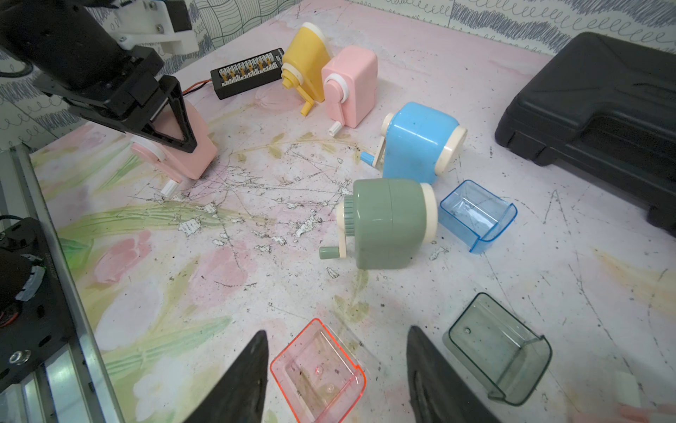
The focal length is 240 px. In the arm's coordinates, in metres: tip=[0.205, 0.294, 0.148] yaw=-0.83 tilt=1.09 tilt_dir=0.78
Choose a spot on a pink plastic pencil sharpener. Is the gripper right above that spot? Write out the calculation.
Pink plastic pencil sharpener: at (199, 157)
Where the gripper would land: (348, 368)
Error right in the image ~ -0.187 m
Error up in the image ~ 0.215 m
Image right, in the arm's axes = (cos(yaw), sin(yaw)) = (cos(-0.83), sin(-0.83)) = (0.675, -0.738)
Image up, in the arm's axes = (-sin(yaw), cos(yaw)) = (0.738, 0.675)
Move = error right * image right + error up * image up = -0.187 * (0.675, -0.738) + 0.215 * (0.738, 0.675) = (0.032, 0.283) m
Goal = tip + move = (0.205, 0.294) + (0.032, 0.283) = (0.237, 0.577) m
Length of the move = sqrt(0.032**2 + 0.283**2) = 0.285 m
Lined up (within 0.02 m)? 0.285 >= 0.02, so no
